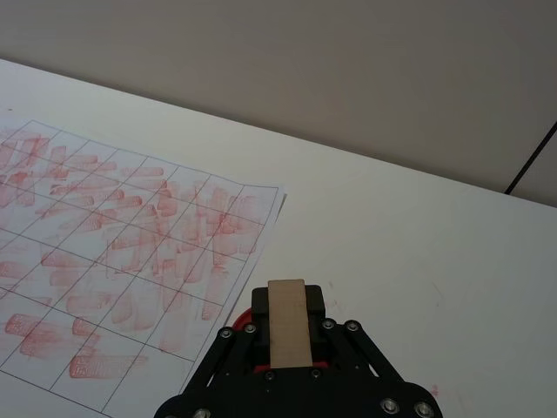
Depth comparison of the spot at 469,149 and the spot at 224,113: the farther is the spot at 224,113.
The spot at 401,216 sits 287 mm from the camera.
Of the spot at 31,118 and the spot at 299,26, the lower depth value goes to the spot at 299,26.
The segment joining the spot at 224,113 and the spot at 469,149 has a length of 236 mm.
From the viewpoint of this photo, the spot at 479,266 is 266 mm away.
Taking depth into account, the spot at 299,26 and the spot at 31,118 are 258 mm apart.
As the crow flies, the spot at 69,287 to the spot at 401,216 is 255 mm.
